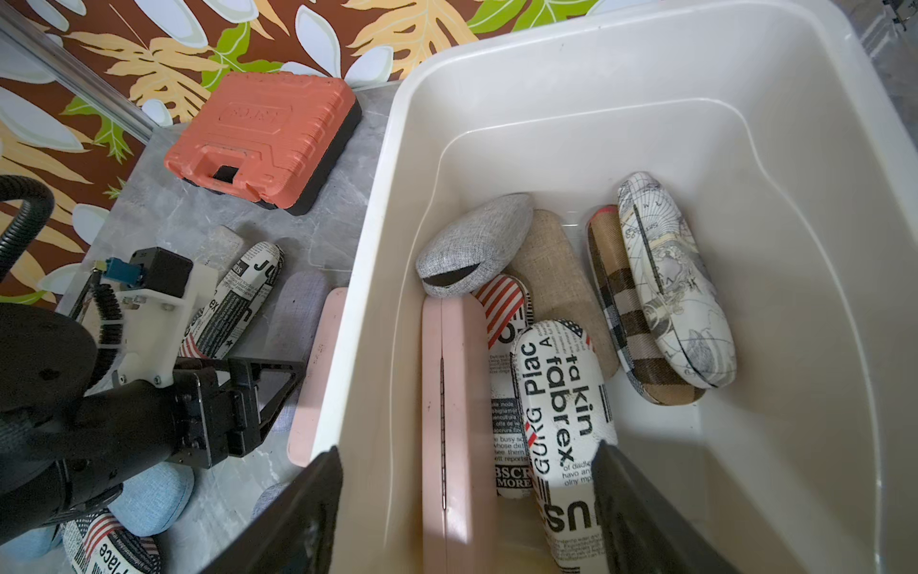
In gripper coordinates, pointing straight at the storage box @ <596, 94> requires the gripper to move up.
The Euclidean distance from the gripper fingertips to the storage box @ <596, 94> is 23 centimeters.
